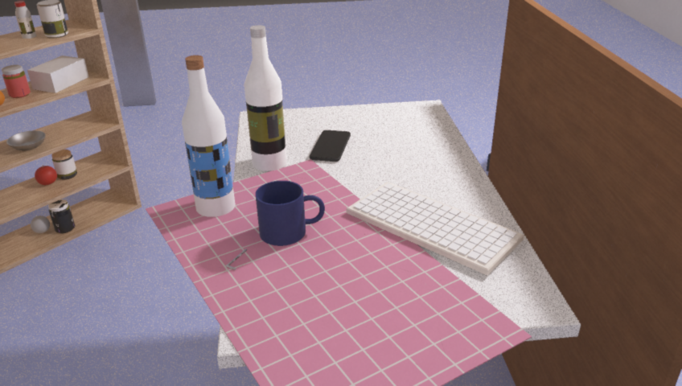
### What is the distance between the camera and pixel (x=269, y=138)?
1.29 m

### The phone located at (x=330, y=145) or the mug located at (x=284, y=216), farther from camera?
the phone

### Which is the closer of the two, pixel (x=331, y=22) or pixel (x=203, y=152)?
pixel (x=203, y=152)

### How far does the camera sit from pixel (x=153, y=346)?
1.85 m

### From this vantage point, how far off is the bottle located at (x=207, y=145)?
1.10 m

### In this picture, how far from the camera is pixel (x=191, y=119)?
1.08 m

